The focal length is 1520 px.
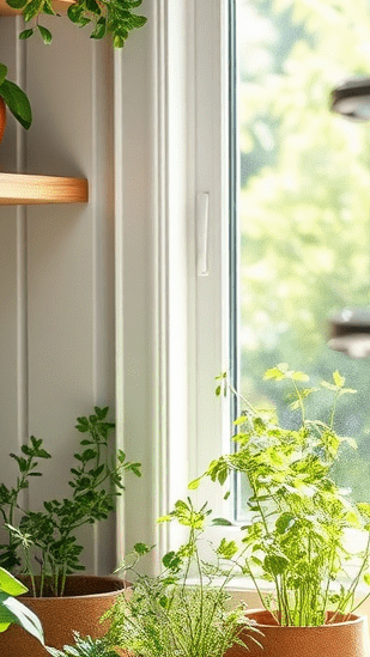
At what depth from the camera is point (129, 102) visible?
313cm

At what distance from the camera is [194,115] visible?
10.6 ft

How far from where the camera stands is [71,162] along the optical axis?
10.4 feet

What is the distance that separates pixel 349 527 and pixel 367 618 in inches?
7.5

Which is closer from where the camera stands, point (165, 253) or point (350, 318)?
point (350, 318)

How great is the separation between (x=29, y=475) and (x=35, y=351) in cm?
26

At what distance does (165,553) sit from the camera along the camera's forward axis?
10.1 ft

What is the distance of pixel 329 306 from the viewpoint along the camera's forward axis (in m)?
3.14

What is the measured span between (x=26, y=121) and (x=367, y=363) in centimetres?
85

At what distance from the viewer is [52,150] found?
10.5ft

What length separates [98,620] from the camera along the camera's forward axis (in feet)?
9.39

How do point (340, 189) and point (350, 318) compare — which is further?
point (340, 189)

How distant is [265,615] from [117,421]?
19.8 inches

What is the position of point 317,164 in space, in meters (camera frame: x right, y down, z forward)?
(0.27, -0.34, 3.15)

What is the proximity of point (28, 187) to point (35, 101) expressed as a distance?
1.11 ft

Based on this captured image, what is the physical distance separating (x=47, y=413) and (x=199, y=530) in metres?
0.40

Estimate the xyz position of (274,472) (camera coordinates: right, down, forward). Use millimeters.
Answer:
(169, 270, 2866)

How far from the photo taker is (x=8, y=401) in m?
3.23

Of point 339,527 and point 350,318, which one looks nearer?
point 350,318

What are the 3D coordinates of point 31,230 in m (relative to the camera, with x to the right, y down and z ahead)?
(-0.32, -0.21, 3.21)

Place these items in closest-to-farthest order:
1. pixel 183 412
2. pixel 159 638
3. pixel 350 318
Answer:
pixel 350 318 → pixel 159 638 → pixel 183 412

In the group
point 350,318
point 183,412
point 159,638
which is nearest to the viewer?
point 350,318

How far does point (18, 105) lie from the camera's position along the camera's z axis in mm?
3100
